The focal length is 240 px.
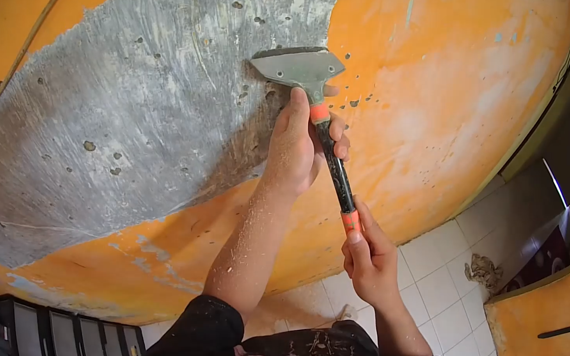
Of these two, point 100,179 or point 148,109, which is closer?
point 148,109

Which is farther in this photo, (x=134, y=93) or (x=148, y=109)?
(x=148, y=109)

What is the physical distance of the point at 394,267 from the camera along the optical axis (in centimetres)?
28.2

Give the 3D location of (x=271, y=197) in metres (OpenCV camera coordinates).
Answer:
(-0.017, 0.024, 0.290)

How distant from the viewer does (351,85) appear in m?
0.31

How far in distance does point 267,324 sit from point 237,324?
1.21 m

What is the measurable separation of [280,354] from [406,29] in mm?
479

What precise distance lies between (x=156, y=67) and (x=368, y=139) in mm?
366

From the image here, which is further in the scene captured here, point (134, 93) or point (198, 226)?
point (198, 226)

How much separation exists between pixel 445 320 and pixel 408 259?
55.3cm

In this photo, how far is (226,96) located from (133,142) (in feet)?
0.44

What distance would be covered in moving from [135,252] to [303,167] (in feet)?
1.56

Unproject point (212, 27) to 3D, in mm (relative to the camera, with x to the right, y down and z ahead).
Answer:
(-70, -148, 192)

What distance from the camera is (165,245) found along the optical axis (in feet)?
1.67

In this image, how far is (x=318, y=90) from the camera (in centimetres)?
25.0

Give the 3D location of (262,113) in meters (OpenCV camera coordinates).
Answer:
(-0.029, -0.085, 0.306)

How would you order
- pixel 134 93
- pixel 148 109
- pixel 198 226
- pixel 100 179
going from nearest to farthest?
pixel 134 93
pixel 148 109
pixel 100 179
pixel 198 226

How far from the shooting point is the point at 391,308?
27.1 cm

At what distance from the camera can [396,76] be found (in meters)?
0.32

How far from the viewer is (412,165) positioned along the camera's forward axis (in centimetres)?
59.3

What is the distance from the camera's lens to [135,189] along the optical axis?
1.072 feet

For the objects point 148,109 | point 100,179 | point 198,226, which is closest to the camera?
point 148,109

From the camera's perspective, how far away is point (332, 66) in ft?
0.82
